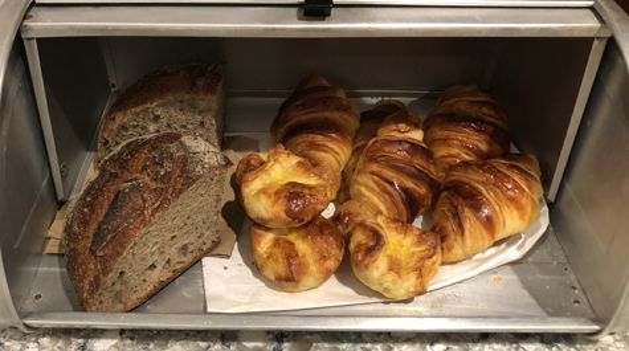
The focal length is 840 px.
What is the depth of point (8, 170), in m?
0.637
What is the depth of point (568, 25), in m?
0.627
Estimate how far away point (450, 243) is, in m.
0.668
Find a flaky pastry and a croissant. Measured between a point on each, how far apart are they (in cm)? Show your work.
Flaky pastry: at (486, 203), depth ≈ 67.0 cm
Croissant: at (391, 175), depth ≈ 68.9 cm
Difference in the image plane ≈ 7.8 cm
Depth difference = 68.9 − 67.0 = 1.9 cm
Distance = √(difference in the image plane² + depth difference²) = √(7.8² + 1.9²) = 8.0 cm
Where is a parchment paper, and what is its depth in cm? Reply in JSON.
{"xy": [343, 285], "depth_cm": 67.1}
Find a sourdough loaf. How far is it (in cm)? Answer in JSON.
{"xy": [143, 219], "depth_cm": 63.1}
